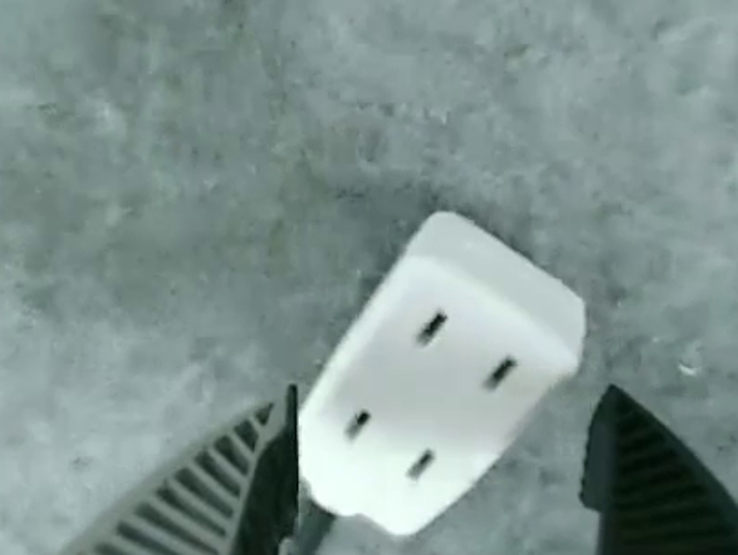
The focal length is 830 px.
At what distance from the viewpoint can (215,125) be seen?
0.12 meters

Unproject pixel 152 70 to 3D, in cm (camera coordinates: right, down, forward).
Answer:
(-3.2, -3.0, 12.1)

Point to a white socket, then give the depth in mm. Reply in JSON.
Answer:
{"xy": [442, 370], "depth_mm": 125}

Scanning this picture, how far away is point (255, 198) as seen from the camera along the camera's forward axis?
129 millimetres

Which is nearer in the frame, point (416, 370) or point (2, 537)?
point (416, 370)

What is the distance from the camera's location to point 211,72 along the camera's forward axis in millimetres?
121

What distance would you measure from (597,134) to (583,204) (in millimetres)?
11

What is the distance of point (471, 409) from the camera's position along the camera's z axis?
127mm

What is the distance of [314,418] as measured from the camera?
0.439 feet

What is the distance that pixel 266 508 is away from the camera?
0.11m

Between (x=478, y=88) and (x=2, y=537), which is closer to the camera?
(x=478, y=88)

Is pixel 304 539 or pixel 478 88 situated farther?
pixel 304 539

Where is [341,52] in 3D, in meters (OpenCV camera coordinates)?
(-0.004, -0.032, 0.119)

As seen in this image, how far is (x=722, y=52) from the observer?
0.12 metres

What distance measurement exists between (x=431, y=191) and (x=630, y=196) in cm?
3.1

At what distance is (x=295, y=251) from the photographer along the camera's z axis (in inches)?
5.23

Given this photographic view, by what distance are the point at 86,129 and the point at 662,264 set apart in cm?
9.2

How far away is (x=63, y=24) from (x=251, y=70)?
2.7cm
